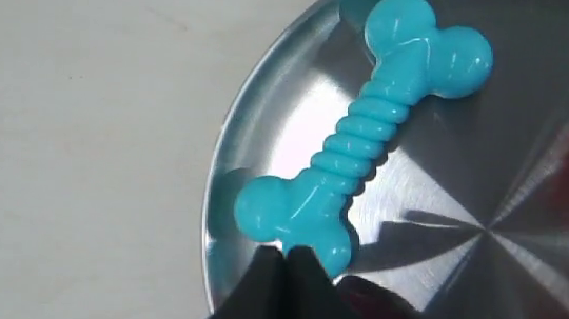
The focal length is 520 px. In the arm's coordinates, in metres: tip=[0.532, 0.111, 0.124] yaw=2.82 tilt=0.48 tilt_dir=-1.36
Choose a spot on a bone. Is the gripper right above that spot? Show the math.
Bone: pixel (423, 59)
Going straight down, the gripper lands at: (334, 245)
Gap right in the picture ≈ 0.035 m
Gap up in the picture ≈ 0.080 m
Picture right, in the arm's axes = (cos(yaw), sin(yaw)) = (cos(2.82), sin(2.82)) = (-0.949, 0.316)
Picture up, in the arm's axes = (-sin(yaw), cos(yaw)) = (-0.316, -0.949)
Move = gap right * picture right + gap up * picture up = 0.035 * (-0.949, 0.316) + 0.080 * (-0.316, -0.949) = (-0.058, -0.065) m
New position = tip + move = (0.532, 0.111) + (-0.058, -0.065) = (0.474, 0.046) m
Length of the move = sqrt((-0.058)^2 + (-0.065)^2) = 0.087 m
Lined up (within 0.02 m)? 0.087 >= 0.02, so no
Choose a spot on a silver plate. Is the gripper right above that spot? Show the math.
Silver plate: pixel (481, 221)
Going straight down, the gripper lands at: (334, 245)
Gap right in the picture ≈ 0.061 m
Gap up in the picture ≈ 0.011 m
Picture right, in the arm's axes = (cos(yaw), sin(yaw)) = (cos(2.82), sin(2.82)) = (-0.949, 0.316)
Picture up, in the arm's axes = (-sin(yaw), cos(yaw)) = (-0.316, -0.949)
Move = gap right * picture right + gap up * picture up = 0.061 * (-0.949, 0.316) + 0.011 * (-0.316, -0.949) = (-0.061, 0.009) m
New position = tip + move = (0.532, 0.111) + (-0.061, 0.009) = (0.471, 0.120) m
Length of the move = sqrt((-0.061)^2 + 0.009^2) = 0.062 m
Lined up (within 0.02 m)? 0.062 >= 0.02, so no
